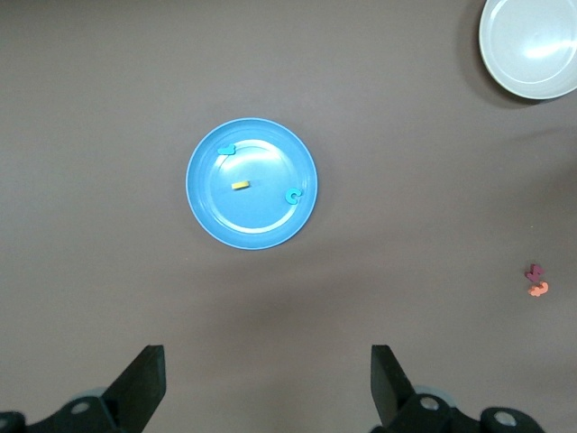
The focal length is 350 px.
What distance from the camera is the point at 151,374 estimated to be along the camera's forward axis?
136 millimetres

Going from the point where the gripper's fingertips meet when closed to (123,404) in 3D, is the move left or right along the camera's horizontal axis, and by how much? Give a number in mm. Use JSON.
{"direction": "left", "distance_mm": 45}

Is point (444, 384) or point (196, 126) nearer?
point (196, 126)

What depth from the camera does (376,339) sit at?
0.585 metres

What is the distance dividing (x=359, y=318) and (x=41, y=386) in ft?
1.768

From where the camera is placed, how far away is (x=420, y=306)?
1.907ft

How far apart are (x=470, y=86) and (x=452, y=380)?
0.490 meters

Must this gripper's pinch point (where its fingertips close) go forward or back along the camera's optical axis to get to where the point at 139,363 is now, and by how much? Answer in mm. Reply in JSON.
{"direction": "back", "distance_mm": 33}

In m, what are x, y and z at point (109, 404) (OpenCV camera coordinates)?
(-0.059, 0.059, 0.112)

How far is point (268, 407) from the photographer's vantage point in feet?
1.944

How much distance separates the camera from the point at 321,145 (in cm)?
54.5

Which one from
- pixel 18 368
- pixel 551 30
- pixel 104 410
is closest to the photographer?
pixel 104 410

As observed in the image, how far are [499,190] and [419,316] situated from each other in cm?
24.4

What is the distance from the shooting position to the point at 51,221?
1.781 ft

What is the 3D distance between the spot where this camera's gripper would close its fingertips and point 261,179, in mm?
400

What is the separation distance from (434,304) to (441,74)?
370mm

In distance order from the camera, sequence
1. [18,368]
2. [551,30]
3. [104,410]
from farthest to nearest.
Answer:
[18,368] > [551,30] > [104,410]

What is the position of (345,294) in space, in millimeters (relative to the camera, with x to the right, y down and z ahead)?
(89, 122, 574)

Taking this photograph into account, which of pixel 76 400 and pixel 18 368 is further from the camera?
pixel 18 368

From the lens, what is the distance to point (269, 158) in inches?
21.20

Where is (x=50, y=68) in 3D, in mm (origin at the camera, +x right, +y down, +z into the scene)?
(-360, -227, 516)

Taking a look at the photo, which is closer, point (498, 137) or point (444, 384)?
point (498, 137)

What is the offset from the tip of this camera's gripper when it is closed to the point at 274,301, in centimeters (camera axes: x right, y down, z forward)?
(-1.7, 7.0, 40.6)

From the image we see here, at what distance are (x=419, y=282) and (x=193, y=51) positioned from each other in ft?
1.669

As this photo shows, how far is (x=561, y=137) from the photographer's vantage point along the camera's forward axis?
55.9 cm

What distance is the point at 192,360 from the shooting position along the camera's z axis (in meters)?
0.578

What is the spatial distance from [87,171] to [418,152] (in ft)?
1.702
